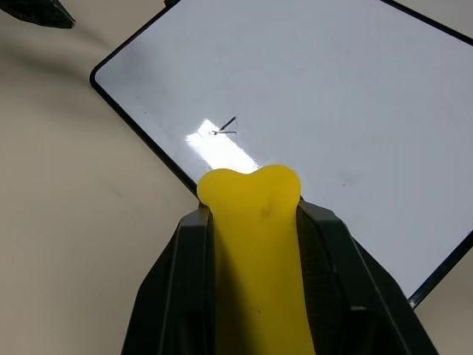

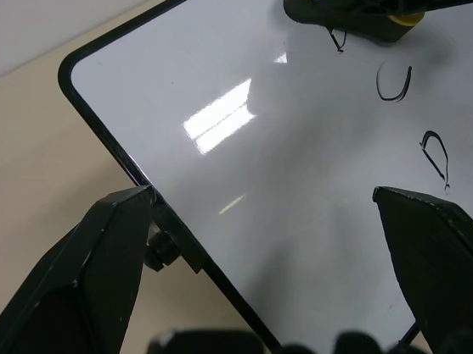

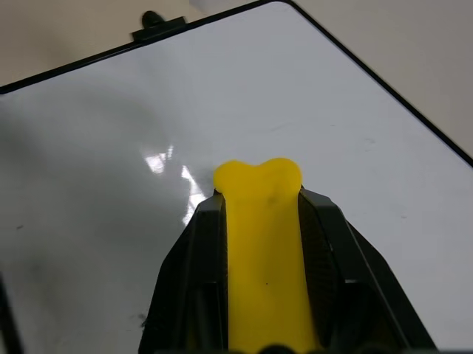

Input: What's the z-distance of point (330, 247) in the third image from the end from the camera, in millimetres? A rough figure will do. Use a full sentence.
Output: Point (330, 247) in the third image from the end appears at a camera distance of 72mm.
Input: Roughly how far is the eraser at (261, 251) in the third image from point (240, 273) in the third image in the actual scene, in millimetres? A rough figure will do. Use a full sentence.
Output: A string stretched from the eraser at (261, 251) in the third image to point (240, 273) in the third image would measure 9mm.
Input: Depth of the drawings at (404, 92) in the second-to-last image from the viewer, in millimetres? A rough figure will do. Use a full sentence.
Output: The z-distance from the camera to the drawings at (404, 92) in the second-to-last image is 181mm.
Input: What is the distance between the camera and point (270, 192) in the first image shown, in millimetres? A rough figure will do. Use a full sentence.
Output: Point (270, 192) in the first image shown has a depth from the camera of 98mm.
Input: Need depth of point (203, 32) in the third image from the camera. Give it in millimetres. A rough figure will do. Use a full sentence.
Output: Point (203, 32) in the third image has a depth from the camera of 165mm.
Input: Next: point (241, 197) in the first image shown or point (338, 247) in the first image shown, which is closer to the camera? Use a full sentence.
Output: Comparing how far point (241, 197) in the first image shown and point (338, 247) in the first image shown are from the camera, the nearer is point (338, 247) in the first image shown.
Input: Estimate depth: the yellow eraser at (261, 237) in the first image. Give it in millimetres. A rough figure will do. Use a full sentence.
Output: The distance between the lens and the yellow eraser at (261, 237) in the first image is 93mm.
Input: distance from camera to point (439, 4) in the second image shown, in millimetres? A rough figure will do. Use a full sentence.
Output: In camera coordinates, point (439, 4) in the second image shown has a depth of 133mm.
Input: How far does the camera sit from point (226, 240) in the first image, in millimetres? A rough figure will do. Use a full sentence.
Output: The distance between the lens and point (226, 240) in the first image is 93mm.
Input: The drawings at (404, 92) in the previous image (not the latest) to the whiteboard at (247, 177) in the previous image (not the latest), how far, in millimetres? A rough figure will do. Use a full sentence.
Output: The Euclidean distance from the drawings at (404, 92) in the previous image (not the latest) to the whiteboard at (247, 177) in the previous image (not the latest) measures 103mm.
